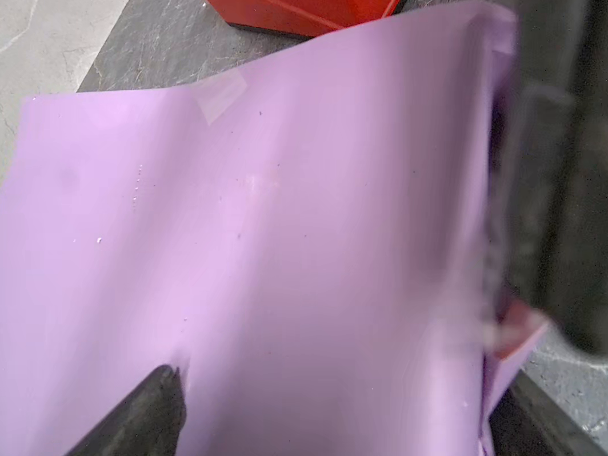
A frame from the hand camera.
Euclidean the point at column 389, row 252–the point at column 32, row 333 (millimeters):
142
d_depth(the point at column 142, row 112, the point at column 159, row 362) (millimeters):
48
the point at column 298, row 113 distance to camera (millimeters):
103
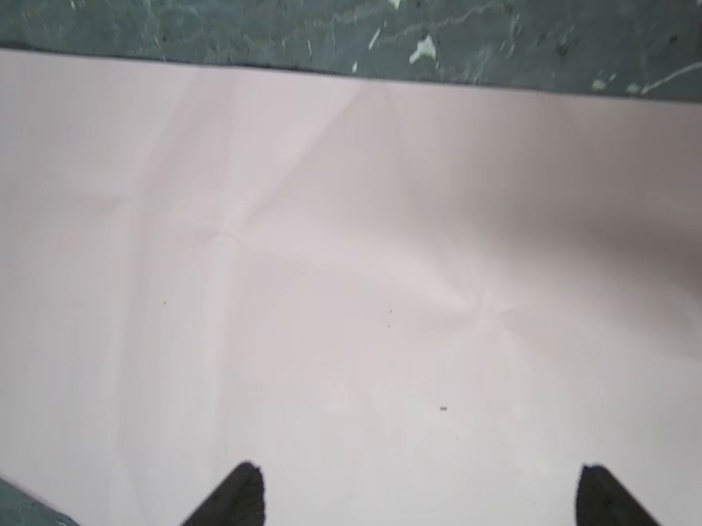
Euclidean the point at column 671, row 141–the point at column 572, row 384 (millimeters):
82
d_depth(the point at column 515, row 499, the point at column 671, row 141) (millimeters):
43
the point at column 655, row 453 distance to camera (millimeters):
138
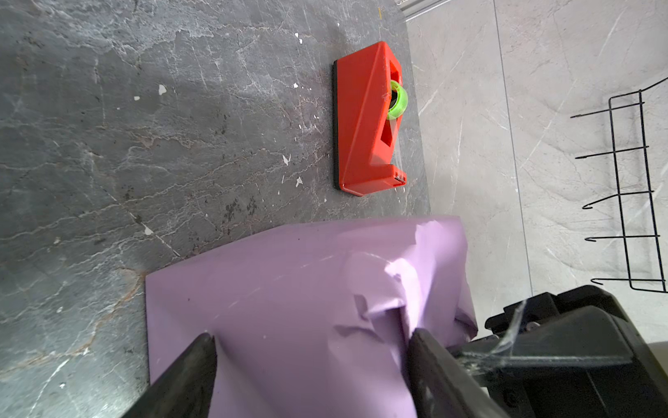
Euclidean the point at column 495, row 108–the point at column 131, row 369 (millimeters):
754
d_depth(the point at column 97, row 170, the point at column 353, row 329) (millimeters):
48
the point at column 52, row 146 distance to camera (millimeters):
111
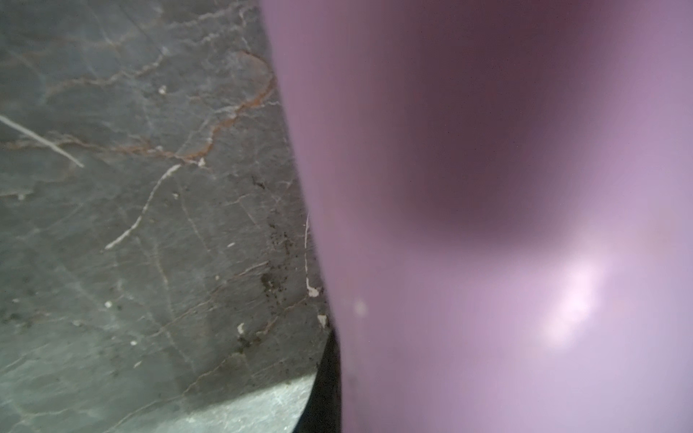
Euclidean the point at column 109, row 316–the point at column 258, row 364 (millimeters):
51
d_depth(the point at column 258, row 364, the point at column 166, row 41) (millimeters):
27
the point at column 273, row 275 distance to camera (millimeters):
90
